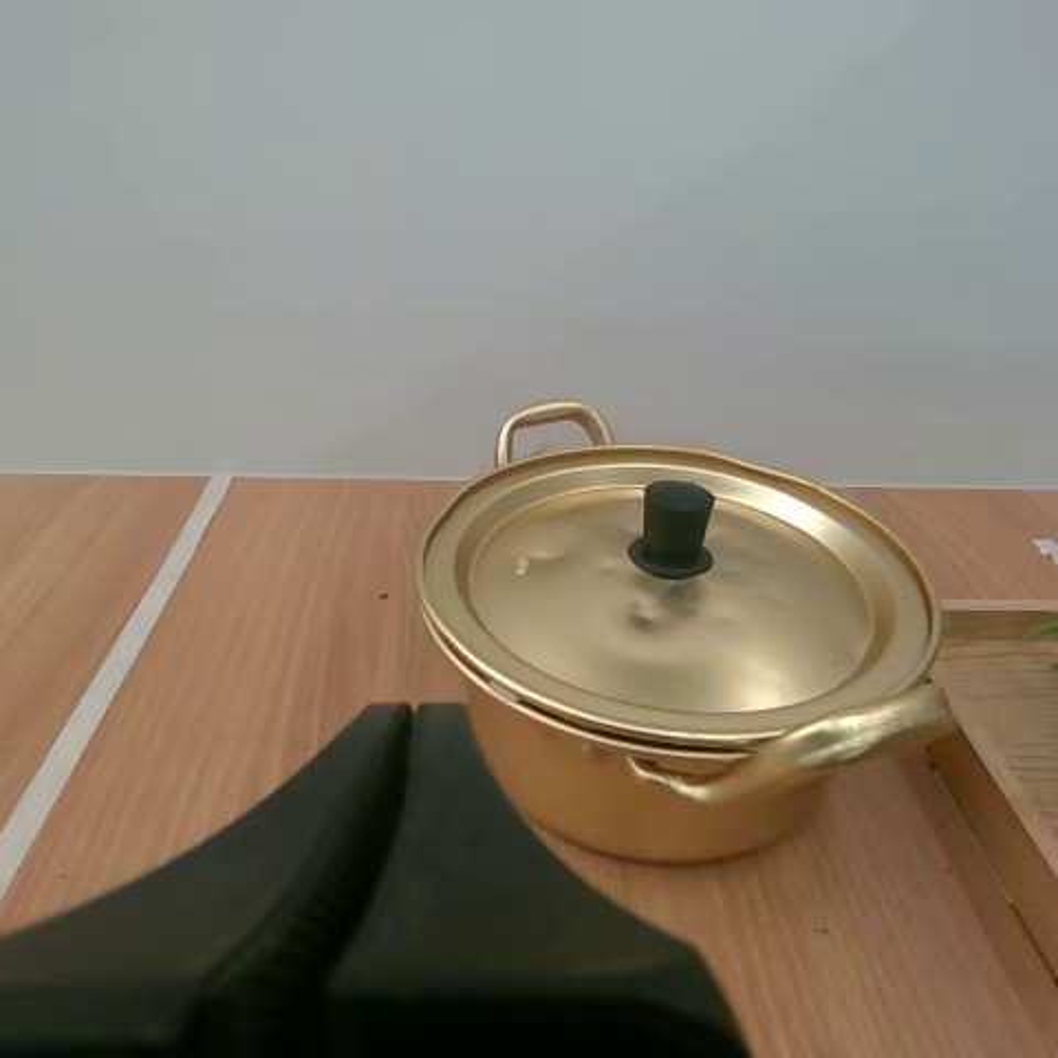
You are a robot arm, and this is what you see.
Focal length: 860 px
From the image, the width of the pot at (682, 633) is estimated at 15.9 cm.
